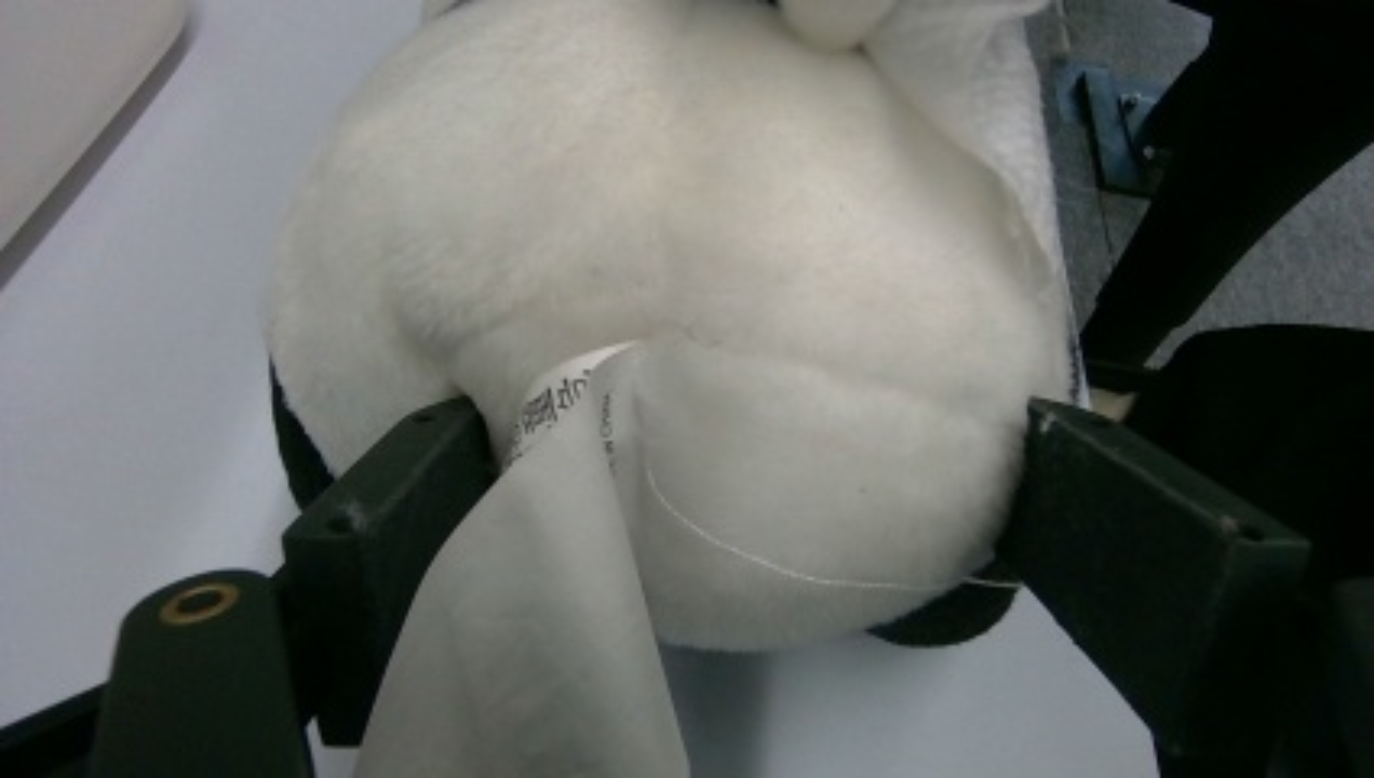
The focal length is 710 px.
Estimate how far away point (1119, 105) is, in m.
1.271
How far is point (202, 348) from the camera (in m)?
0.203
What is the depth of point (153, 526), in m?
0.179
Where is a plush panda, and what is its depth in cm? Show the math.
Position in the image: (724, 186)
Endpoints: (270, 324), (1067, 324)
Size in pixels = 1067 - 270 = 797 px
Actual size ≈ 11.4 cm
Distance from the camera = focal length · actual size / size in pixels = 710 · 11.4 / 797 = 10.2 cm
